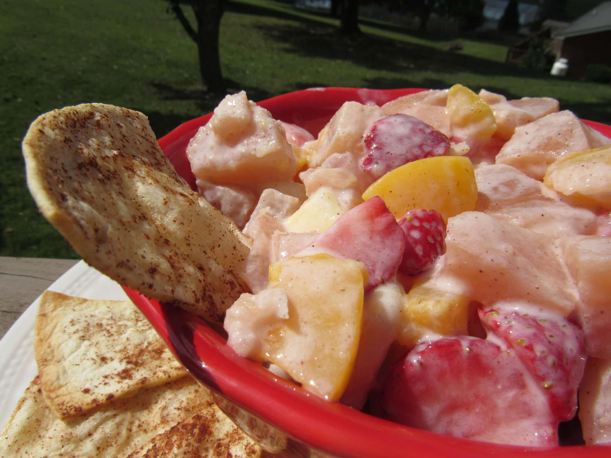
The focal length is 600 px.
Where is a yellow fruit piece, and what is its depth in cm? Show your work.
Pixel: (318, 321)
Endpoints: (315, 393), (321, 254)
Apparent size = √((321 - 315)² + (393 - 254)²) = 139 px
Physical size ≈ 2.6 cm
Depth = focal length · physical size / apparent size = 600 · 2.6 / 139 = 11.2 cm
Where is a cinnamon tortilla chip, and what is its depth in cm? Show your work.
Pixel: (132, 208)
Endpoints: (37, 118), (231, 301)
Apparent size = √((231 - 37)² + (301 - 118)²) = 267 px
Physical size ≈ 5.4 cm
Depth = focal length · physical size / apparent size = 600 · 5.4 / 267 = 12.1 cm
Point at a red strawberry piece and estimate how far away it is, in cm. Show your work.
Pixel: (467, 394)
Endpoints: (388, 376), (557, 422)
Apparent size = √((557 - 388)² + (422 - 376)²) = 175 px
Physical size ≈ 3.3 cm
Depth = focal length · physical size / apparent size = 600 · 3.3 / 175 = 11.3 cm
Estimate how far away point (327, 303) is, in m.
0.11
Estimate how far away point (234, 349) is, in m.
0.12
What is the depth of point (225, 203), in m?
0.17
